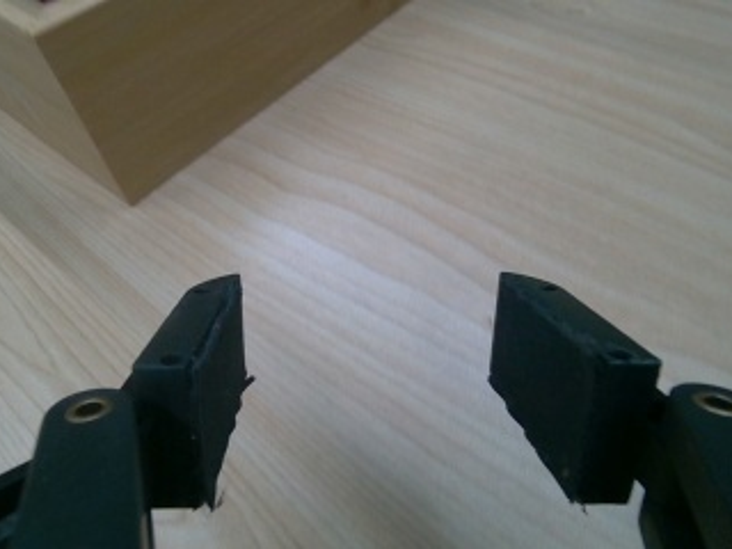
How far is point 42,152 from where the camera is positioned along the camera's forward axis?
0.218m

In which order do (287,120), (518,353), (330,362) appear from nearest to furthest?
(518,353), (330,362), (287,120)

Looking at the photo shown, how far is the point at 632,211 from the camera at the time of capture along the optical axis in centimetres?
19.5

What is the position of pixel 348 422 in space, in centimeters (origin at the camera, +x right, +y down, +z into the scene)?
(-0.5, 4.4, 14.8)

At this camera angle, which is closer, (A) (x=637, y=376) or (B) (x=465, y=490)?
(A) (x=637, y=376)

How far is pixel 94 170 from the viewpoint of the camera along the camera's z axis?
0.638 ft

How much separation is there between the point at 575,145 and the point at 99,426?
211 millimetres

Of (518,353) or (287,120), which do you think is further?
(287,120)

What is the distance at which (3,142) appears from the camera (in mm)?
221

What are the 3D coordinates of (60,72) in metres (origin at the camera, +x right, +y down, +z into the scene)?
(-0.096, -0.064, 0.148)

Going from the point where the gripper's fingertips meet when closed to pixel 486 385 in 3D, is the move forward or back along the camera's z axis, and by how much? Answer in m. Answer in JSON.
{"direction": "forward", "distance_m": 0.042}

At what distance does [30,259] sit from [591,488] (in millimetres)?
198

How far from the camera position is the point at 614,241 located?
186 millimetres

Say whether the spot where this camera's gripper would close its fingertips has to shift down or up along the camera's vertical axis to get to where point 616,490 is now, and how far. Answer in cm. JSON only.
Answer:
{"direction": "down", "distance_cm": 2.6}

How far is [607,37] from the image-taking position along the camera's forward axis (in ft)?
0.855

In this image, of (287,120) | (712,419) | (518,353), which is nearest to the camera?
(712,419)

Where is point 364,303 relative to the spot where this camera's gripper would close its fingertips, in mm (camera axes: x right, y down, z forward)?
(0, 3, 59)

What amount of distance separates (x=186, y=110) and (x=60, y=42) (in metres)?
0.056

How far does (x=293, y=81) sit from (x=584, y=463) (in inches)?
8.42

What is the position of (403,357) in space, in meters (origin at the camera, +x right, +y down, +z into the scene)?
(0.012, 0.027, 0.160)

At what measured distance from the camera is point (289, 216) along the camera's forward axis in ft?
0.637

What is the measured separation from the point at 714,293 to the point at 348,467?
134mm

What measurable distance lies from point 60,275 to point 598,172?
0.213 metres

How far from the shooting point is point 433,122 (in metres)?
0.226

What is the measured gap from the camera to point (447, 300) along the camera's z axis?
6.78 inches

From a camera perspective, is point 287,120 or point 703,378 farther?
point 287,120

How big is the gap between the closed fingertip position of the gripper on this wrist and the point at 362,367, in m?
0.051
